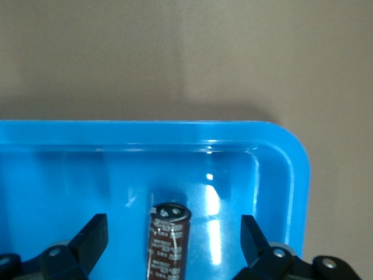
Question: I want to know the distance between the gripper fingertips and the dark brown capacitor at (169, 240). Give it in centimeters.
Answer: About 1.5 centimeters from the dark brown capacitor at (169, 240).

